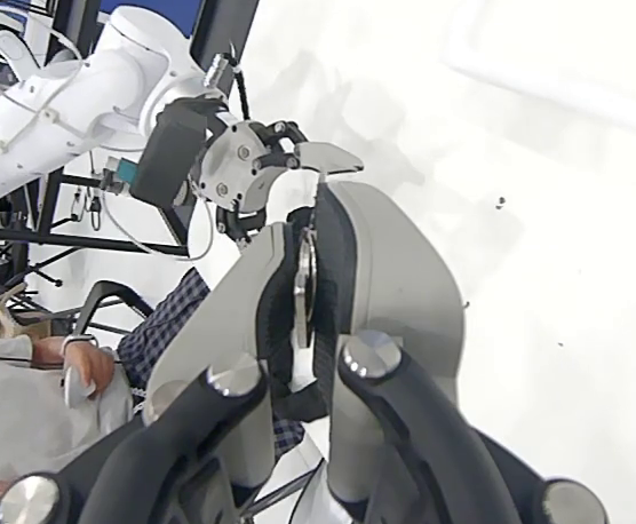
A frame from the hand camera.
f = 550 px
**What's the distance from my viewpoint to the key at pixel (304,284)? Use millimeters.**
117

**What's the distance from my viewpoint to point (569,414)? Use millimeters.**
347

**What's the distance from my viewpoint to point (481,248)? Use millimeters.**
407

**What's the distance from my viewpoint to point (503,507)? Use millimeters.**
68

